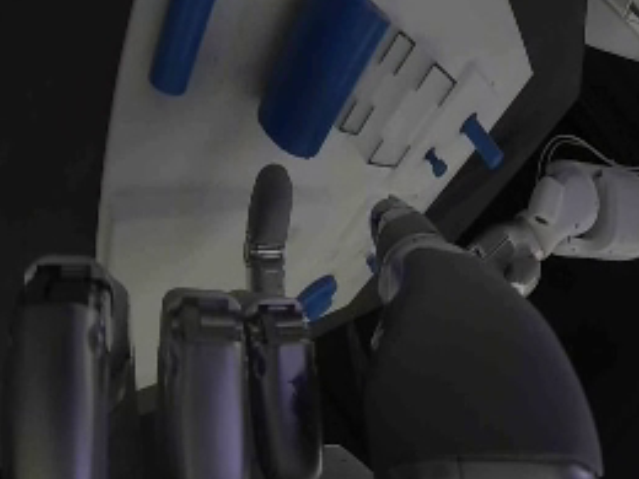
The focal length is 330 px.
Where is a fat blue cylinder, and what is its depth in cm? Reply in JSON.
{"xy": [337, 30], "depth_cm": 10.8}
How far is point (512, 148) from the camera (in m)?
0.48
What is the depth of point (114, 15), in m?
0.09
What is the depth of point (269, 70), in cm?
13.6
